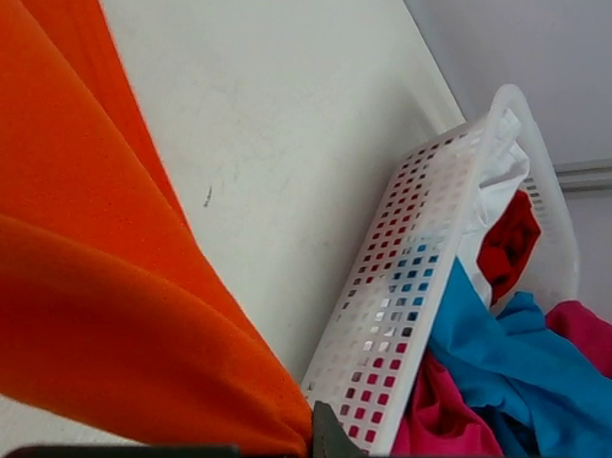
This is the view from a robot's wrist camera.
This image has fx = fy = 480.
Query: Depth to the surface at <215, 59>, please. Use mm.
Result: 282mm
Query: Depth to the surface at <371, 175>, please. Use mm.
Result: 384mm
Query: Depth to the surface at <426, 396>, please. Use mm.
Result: 286mm
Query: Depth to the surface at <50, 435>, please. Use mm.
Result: 211mm
